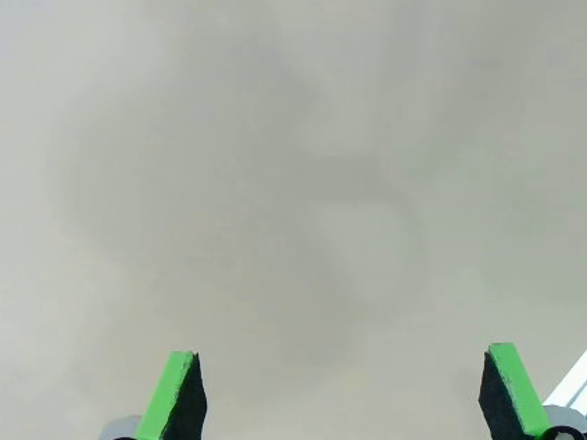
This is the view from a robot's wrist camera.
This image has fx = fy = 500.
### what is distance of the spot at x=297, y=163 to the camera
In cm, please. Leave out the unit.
30.8

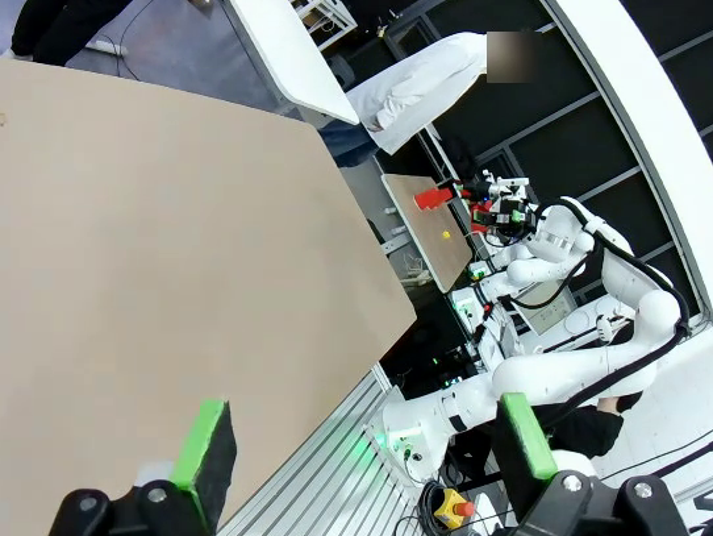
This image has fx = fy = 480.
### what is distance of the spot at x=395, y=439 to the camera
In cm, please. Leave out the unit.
104.0

